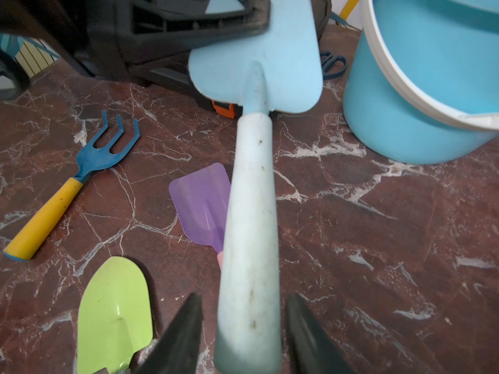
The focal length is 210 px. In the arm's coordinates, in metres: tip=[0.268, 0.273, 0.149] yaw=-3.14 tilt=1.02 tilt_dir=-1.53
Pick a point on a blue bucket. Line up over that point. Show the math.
Blue bucket: pixel (469, 55)
Where the gripper would land: (250, 314)
Error right in the image ~ 0.163 m
Error up in the image ~ 0.148 m
Image right, in the arm's axes = (cos(yaw), sin(yaw)) = (cos(-3.14), sin(-3.14)) = (-1.000, -0.002)
Image up, in the arm's axes = (-sin(yaw), cos(yaw)) = (0.002, -1.000)
Move = error right * image right + error up * image up = 0.163 * (-1.000, -0.002) + 0.148 * (0.002, -1.000) = (-0.163, -0.148) m
Target = tip + move = (0.268, 0.273) + (-0.163, -0.148) = (0.105, 0.125) m
Distance to move = sqrt((-0.163)**2 + (-0.148)**2) = 0.220 m
Lined up to begin with (within 0.02 m)? 0.220 >= 0.02, so no
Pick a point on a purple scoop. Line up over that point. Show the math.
Purple scoop: pixel (199, 191)
Where the gripper would land: (250, 314)
Error right in the image ~ -0.064 m
Error up in the image ~ 0.123 m
Image right, in the arm's axes = (cos(yaw), sin(yaw)) = (cos(-3.14), sin(-3.14)) = (-1.000, -0.002)
Image up, in the arm's axes = (-sin(yaw), cos(yaw)) = (0.002, -1.000)
Move = error right * image right + error up * image up = -0.064 * (-1.000, -0.002) + 0.123 * (0.002, -1.000) = (0.064, -0.123) m
Target = tip + move = (0.268, 0.273) + (0.064, -0.123) = (0.332, 0.150) m
Distance to move = sqrt(0.064**2 + (-0.123)**2) = 0.139 m
Lined up to begin with (within 0.02 m)? 0.139 >= 0.02, so no
